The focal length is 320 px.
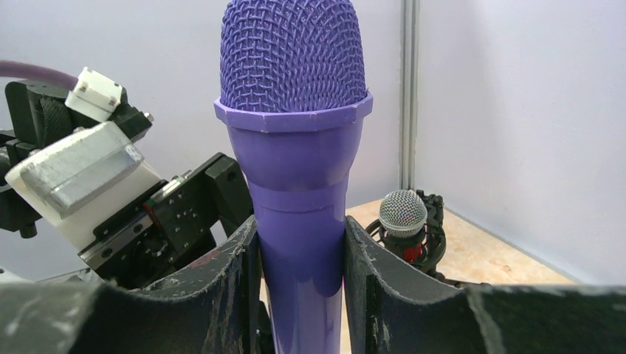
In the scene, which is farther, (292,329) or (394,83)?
(394,83)

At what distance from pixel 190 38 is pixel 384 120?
19.35 inches

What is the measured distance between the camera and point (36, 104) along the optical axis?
0.666 feet

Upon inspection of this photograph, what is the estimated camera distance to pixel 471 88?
2.148 ft

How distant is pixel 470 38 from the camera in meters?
0.628

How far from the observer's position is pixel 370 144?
841 millimetres

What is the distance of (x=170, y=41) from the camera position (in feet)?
1.926

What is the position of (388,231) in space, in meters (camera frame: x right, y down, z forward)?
(0.084, 0.059, 0.355)

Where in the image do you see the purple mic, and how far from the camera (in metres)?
(295, 147), 0.089 metres

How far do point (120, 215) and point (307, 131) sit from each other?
0.503ft

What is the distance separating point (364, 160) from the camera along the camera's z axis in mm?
849

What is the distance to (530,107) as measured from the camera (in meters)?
0.552

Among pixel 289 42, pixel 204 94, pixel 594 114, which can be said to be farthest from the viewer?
pixel 204 94

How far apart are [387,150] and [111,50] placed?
65.7 cm

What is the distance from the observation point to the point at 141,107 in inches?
23.77

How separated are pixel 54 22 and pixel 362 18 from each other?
1.898ft

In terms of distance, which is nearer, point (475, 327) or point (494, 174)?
point (475, 327)

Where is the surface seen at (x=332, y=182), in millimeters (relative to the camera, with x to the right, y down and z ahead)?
(6, 1, 101)
